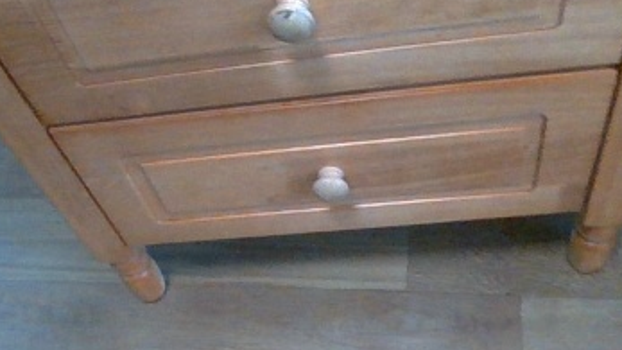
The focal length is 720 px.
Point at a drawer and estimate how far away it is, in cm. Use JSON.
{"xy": [499, 148], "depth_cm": 48.1}
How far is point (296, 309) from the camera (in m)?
0.683
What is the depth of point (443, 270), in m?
0.675
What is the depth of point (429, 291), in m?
0.666
